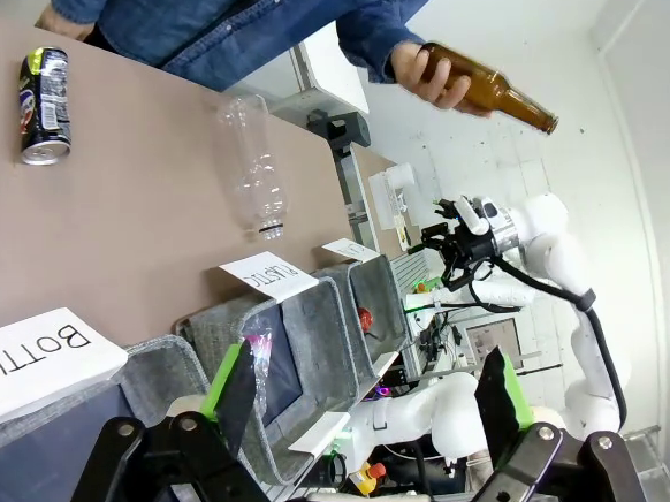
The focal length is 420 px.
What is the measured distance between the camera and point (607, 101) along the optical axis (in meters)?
2.835

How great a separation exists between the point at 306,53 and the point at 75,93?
103.4 cm

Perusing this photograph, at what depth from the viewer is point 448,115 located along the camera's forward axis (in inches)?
132.26

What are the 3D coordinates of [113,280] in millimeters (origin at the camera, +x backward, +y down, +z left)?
(-406, 31, 238)

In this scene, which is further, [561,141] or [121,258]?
[561,141]

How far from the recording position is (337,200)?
1080mm

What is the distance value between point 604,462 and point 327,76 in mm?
1471

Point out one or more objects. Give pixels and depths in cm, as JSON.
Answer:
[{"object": "bench", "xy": [120, 228], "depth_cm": 42.9}]

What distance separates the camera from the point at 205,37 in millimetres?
537

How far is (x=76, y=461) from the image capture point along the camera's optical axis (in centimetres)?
30.0

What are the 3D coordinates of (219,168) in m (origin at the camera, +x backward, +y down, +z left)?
(-0.636, -0.130, 0.183)

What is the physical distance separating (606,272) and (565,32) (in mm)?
2039

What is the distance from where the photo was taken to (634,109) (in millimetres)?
2594

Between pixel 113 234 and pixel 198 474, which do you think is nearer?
pixel 198 474

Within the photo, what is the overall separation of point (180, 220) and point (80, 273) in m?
0.180

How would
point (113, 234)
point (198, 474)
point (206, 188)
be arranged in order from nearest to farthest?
1. point (198, 474)
2. point (113, 234)
3. point (206, 188)

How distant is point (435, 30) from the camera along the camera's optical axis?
2.871 metres

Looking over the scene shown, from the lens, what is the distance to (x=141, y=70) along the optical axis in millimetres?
500
